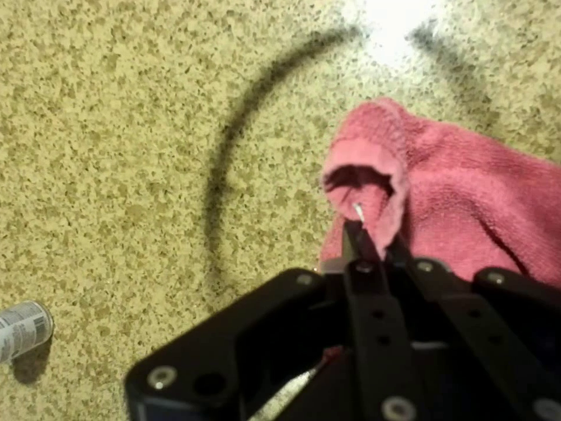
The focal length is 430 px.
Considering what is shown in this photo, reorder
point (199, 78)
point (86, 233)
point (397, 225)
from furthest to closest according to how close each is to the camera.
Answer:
point (86, 233)
point (199, 78)
point (397, 225)

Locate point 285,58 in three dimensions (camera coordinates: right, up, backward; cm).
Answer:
(0.3, 8.9, -25.2)

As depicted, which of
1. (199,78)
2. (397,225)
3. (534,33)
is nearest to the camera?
(397,225)

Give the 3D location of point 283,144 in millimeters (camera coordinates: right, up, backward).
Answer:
(2, 40, -257)

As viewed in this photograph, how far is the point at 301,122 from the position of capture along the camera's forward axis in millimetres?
253

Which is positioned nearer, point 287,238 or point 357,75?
point 357,75

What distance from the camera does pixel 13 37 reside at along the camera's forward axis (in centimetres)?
30.4

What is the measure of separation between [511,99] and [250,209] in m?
0.158

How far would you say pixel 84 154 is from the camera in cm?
29.7

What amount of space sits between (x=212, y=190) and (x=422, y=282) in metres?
0.177

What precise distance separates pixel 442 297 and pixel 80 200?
266mm

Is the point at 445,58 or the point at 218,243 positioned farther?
the point at 218,243

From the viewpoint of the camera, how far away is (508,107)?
221 mm

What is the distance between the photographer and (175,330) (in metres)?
0.293

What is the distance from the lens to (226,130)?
267mm

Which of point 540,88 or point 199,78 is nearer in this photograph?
point 540,88

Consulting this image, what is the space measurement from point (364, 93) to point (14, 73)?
0.243 metres

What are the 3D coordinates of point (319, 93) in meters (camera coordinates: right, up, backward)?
(0.023, 0.068, -0.248)

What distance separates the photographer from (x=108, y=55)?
284 millimetres

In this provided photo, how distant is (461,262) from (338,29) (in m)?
0.144

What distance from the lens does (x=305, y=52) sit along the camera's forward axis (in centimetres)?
24.8

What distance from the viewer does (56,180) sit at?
305 millimetres

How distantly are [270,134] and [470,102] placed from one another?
0.113m
